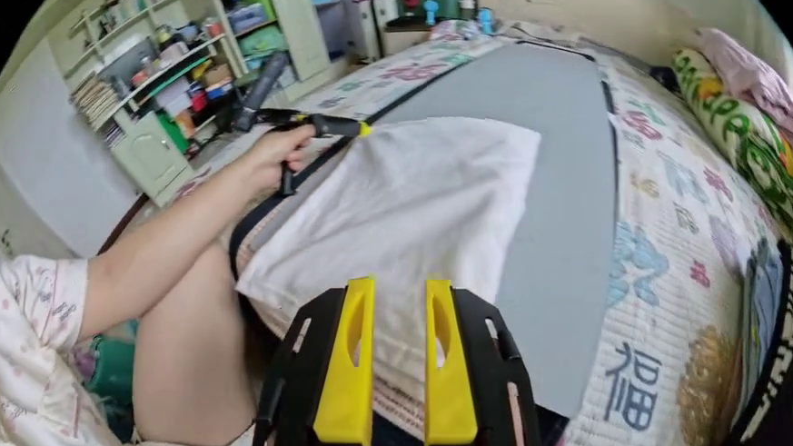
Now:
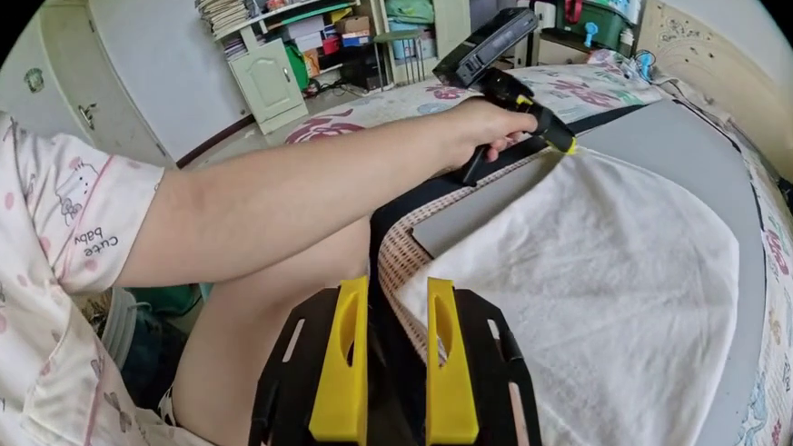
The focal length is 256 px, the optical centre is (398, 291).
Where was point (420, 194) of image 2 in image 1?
[256, 215]
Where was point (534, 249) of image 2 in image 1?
[320, 222]
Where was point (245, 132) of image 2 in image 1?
[144, 210]
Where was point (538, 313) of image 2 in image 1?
[319, 262]
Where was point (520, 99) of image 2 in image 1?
[293, 119]
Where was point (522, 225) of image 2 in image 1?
[316, 209]
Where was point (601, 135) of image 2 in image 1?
[407, 105]
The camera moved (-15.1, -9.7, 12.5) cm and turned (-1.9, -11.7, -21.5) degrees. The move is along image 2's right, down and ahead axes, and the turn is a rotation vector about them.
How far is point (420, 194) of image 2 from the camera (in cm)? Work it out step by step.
In image 1: (256, 215)
Lens distortion: too large to triangulate
Depth ≈ 37.1 cm
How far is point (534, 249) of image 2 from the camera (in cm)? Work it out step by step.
In image 1: (320, 222)
Lens distortion: too large to triangulate
Depth ≈ 27.3 cm
